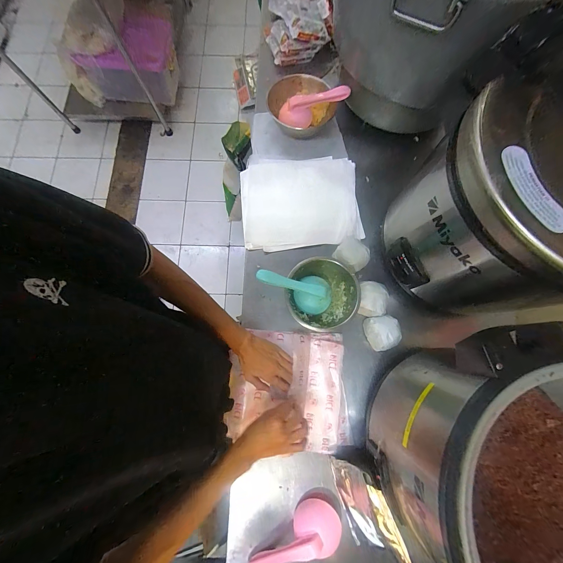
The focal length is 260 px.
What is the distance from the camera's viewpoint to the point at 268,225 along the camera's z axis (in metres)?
0.705

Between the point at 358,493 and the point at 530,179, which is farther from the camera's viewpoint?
the point at 358,493

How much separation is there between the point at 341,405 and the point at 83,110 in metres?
2.273

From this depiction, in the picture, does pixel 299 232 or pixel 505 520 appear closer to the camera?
pixel 505 520

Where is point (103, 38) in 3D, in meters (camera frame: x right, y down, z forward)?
(-0.948, -1.294, 1.360)

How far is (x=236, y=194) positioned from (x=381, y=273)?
43.20 inches

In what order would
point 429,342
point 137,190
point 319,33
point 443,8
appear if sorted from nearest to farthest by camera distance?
point 443,8 → point 429,342 → point 319,33 → point 137,190

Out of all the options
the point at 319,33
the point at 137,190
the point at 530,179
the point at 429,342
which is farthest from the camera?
the point at 137,190

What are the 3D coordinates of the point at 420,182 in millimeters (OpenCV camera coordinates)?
(294, -211, 542)

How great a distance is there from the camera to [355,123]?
0.785m

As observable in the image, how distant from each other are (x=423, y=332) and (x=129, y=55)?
79.35 inches

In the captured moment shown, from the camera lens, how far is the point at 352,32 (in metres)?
0.715

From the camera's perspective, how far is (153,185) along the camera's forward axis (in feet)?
5.620

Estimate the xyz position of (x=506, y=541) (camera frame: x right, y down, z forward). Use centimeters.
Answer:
(37.2, 43.1, 42.4)

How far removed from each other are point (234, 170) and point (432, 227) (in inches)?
48.53

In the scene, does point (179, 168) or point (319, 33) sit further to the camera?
point (179, 168)

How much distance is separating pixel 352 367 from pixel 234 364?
292 mm

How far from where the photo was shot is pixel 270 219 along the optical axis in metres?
0.710

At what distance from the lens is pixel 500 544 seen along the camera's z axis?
42.2 cm

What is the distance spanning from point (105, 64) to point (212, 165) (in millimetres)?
774

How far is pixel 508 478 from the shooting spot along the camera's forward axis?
46.2cm

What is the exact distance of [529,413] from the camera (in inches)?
18.81

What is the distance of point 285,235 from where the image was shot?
2.294 ft
